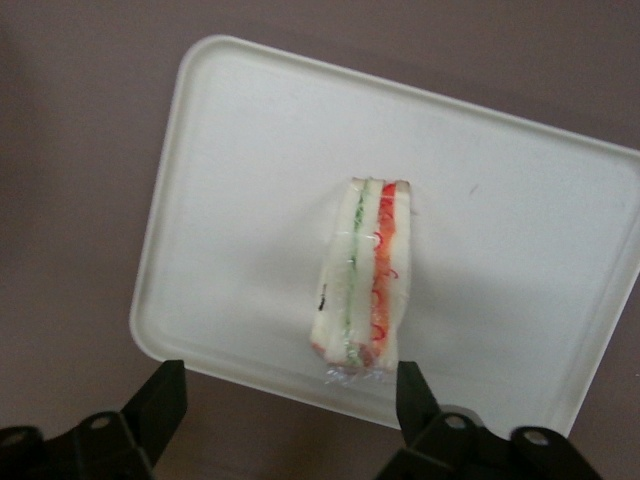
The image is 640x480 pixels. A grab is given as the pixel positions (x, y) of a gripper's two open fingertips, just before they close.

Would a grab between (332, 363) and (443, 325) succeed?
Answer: No

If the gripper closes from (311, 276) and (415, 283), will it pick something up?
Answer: Yes

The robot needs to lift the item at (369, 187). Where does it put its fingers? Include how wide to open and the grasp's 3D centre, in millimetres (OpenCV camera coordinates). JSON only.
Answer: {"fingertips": [[310, 263], [420, 283]], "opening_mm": 85, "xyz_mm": [33, 22, 297]}

